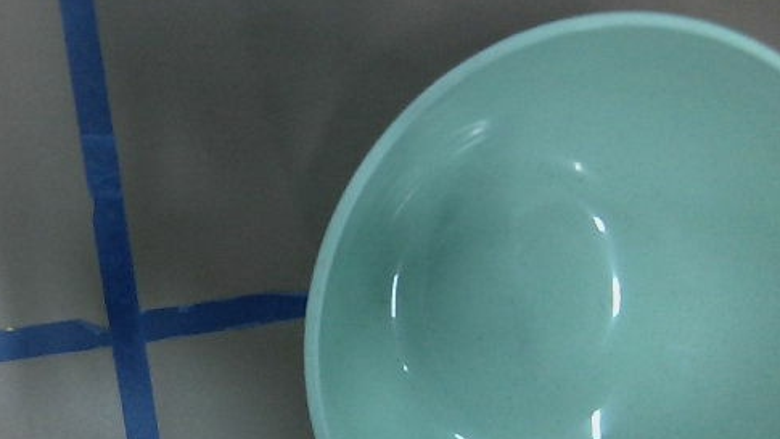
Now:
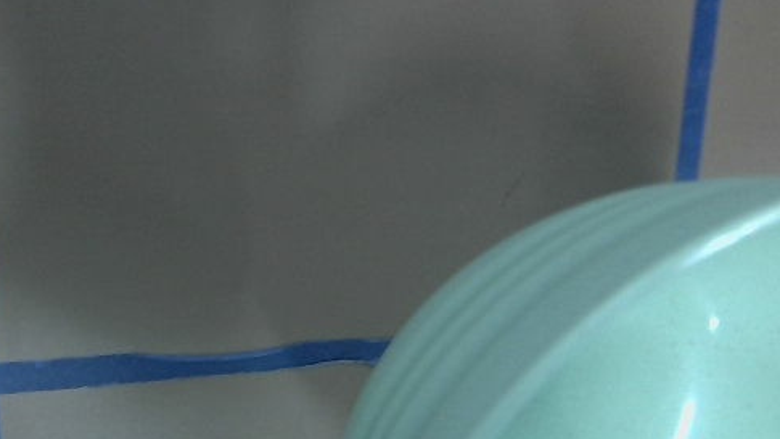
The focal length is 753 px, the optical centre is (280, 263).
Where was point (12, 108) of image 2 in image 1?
[136, 67]
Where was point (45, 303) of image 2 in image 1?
[182, 249]
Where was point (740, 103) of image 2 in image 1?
out of view
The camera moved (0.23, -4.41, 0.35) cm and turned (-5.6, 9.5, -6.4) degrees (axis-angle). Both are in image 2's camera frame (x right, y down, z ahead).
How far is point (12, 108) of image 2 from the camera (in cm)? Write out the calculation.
Match in image 1: (136, 67)
Lens distortion: small
Without the rotation = (136, 67) rotated by (5.6, -9.5, 6.4) degrees = (24, -49)
Parallax in y = -49 − 108 = -157 px
Pixels from centre = -49 − 263 = -312 px
Depth = (focal length × move down − pixels from centre × move ahead) ÷ parallax = (753 × (-4.41) − (-312) × 0.35) ÷ (-157) = (-3320.73 − (-109.2)) ÷ (-157) = -3211.53 ÷ (-157) = 20.5 cm
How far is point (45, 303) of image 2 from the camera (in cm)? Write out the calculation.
Match in image 1: (182, 249)
Lens distortion: small
Without the rotation = (182, 249) rotated by (5.6, -9.5, 6.4) degrees = (56, 155)
Parallax in y = 155 − 303 = -148 px
Pixels from centre = 155 − 263 = -108 px
Depth = (focal length × move down − pixels from centre × move ahead) ÷ parallax = (753 × (-4.41) − (-108) × 0.35) ÷ (-148) = (-3320.73 − (-37.8)) ÷ (-148) = -3282.93 ÷ (-148) = 22.2 cm
